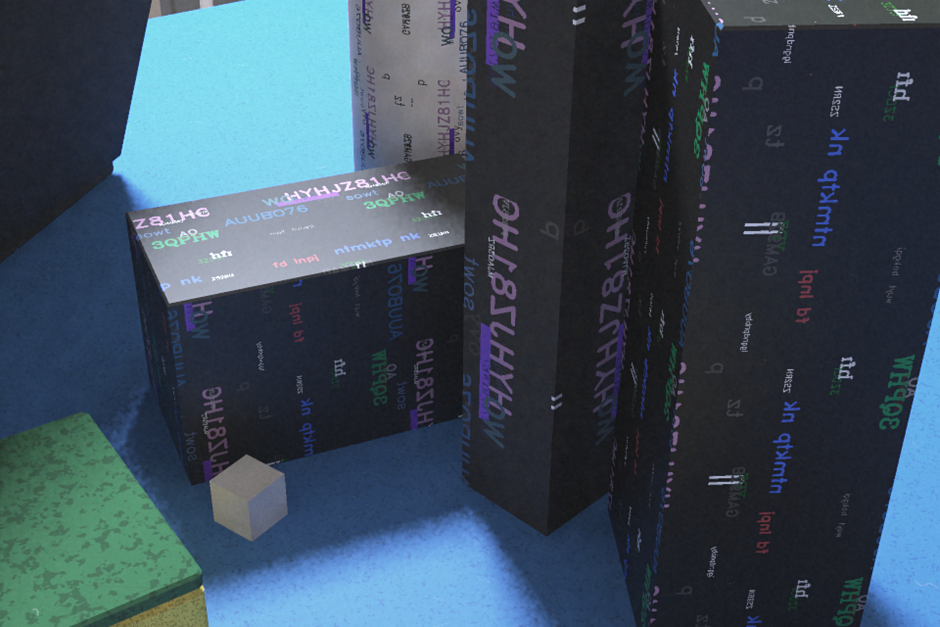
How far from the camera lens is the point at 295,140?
701 mm

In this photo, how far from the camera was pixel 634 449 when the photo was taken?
0.403m

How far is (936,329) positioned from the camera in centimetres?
55.5

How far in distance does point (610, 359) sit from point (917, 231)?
0.421 feet

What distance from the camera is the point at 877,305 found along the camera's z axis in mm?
333

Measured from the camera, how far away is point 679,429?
0.350 m

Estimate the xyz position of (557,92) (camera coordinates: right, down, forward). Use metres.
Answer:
(0.024, -0.060, 0.362)

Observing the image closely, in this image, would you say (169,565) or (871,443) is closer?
(871,443)

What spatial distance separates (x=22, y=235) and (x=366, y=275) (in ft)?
0.735

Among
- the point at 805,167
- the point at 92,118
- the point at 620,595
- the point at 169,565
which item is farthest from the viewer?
the point at 92,118

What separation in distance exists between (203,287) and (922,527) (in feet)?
0.832

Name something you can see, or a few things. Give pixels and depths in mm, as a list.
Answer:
- box (305,313): 446 mm

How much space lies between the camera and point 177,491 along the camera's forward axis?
0.462 meters

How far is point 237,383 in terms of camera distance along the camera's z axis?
1.476 ft

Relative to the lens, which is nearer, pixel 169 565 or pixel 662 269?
pixel 662 269

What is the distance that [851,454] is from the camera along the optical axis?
35.9 cm

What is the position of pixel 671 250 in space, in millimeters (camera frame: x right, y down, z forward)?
(52, -16, 346)

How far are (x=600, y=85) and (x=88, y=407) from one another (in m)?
0.246
